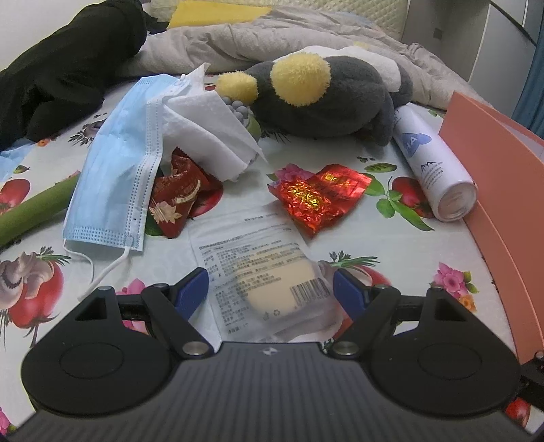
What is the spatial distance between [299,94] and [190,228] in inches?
5.78

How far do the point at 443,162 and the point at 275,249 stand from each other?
0.202m

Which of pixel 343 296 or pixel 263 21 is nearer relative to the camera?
pixel 343 296

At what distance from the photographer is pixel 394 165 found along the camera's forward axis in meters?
0.298

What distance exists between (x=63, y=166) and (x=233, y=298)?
27.7 cm

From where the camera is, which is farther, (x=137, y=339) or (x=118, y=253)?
(x=118, y=253)

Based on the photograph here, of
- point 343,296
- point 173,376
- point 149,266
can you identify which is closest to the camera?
point 173,376

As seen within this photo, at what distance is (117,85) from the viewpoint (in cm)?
44.0

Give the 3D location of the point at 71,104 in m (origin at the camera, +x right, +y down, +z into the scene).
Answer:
(-0.319, -0.174, 0.282)

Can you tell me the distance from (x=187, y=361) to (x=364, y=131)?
0.323 m

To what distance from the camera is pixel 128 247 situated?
0.163 metres

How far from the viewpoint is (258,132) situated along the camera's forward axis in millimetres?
266

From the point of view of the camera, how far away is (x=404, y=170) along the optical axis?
29.4cm

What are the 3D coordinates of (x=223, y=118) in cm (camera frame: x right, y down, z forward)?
(-3.8, -7.6, 19.1)

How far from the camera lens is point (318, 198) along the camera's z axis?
20.7cm

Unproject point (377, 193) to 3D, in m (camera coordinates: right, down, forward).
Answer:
(0.112, -0.021, 0.252)

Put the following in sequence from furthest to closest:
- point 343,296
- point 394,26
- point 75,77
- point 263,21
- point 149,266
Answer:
point 394,26 > point 263,21 > point 75,77 > point 149,266 > point 343,296

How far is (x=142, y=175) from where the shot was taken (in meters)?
0.176

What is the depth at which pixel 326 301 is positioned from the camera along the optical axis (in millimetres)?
162

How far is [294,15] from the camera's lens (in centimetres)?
76.4

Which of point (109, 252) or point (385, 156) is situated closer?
point (109, 252)

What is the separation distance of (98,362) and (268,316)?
11.8 cm

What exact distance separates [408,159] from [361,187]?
0.110 m
